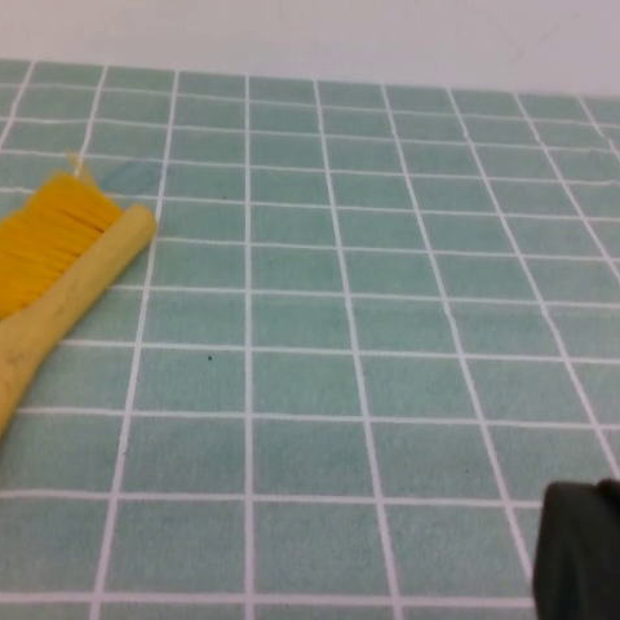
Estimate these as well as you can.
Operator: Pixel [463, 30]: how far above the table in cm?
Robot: 3.9 cm
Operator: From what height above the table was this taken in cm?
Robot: 23.5 cm
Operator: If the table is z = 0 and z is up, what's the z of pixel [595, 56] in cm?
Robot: 2.8 cm
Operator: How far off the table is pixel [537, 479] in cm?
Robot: 0.0 cm
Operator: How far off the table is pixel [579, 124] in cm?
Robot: 0.0 cm
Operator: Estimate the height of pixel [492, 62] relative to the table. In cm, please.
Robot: 1.9 cm
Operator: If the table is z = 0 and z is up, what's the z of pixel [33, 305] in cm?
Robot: 1.8 cm
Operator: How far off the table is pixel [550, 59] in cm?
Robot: 2.3 cm
